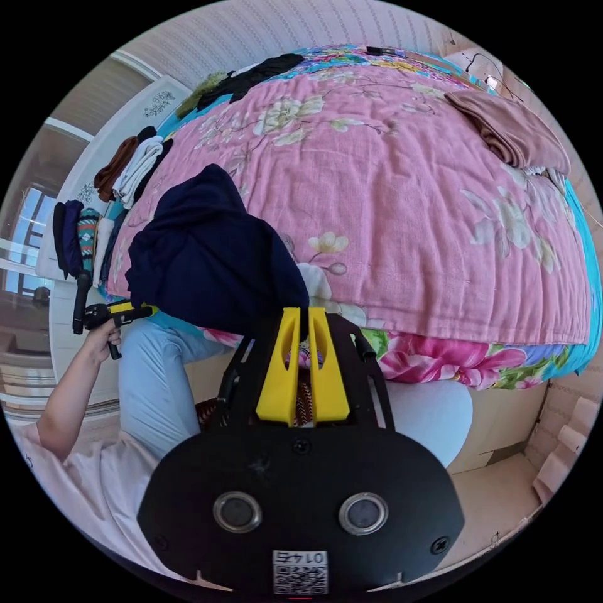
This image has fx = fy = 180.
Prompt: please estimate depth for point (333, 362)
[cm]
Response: around 7.8 cm

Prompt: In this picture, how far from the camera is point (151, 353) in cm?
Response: around 36.4 cm

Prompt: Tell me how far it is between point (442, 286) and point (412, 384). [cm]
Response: around 14.7 cm

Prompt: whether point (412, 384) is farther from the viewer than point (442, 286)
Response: yes

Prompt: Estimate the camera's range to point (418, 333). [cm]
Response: around 18.5 cm

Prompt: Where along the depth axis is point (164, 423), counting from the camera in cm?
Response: around 26.6 cm

